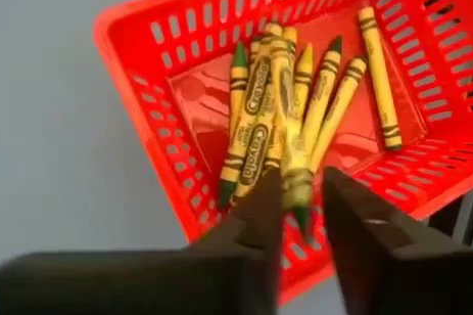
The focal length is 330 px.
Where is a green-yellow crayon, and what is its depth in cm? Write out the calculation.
Pixel: (251, 105)
Edge pixels: (221, 208), (274, 23)
Size in the image = √((274 − 221)² + (208 − 23)²) = 192 px
Actual size ≈ 9.0 cm
Distance = focal length × actual size / size in the image = 330 × 9.0 / 192 = 15.5 cm
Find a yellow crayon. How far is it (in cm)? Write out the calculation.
Pixel: (367, 13)
Edge pixels: (365, 8), (395, 149)
Size in the image = √((395 − 365)² + (149 − 8)²) = 144 px
Actual size ≈ 7.9 cm
Distance = focal length × actual size / size in the image = 330 × 7.9 / 144 = 18.1 cm
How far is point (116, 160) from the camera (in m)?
0.160
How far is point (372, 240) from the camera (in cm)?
6.9
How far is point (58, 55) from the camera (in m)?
0.158
